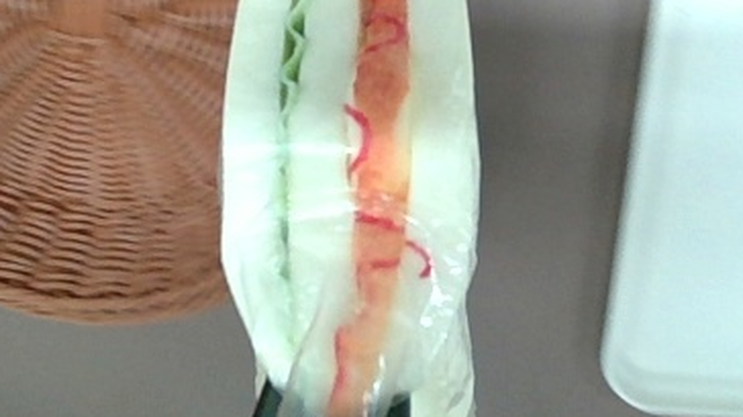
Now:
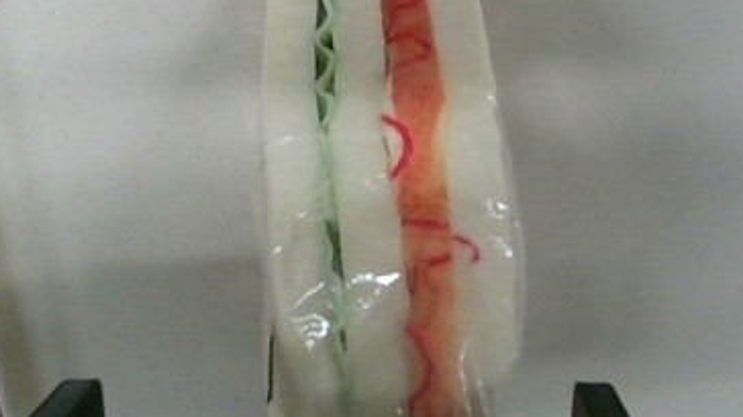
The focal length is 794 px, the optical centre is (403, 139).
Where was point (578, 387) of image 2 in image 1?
on the gripper
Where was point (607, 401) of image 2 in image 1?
on the gripper
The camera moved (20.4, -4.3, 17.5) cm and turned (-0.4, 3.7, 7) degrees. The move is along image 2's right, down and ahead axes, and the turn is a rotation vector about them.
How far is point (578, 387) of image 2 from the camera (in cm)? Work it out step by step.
Same point in image 1: it moves with the camera, so can't triangulate
Depth by eye ≈ 14.3 cm
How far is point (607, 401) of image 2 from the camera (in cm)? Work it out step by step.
Same point in image 1: it moves with the camera, so can't triangulate
Depth by eye ≈ 13.6 cm
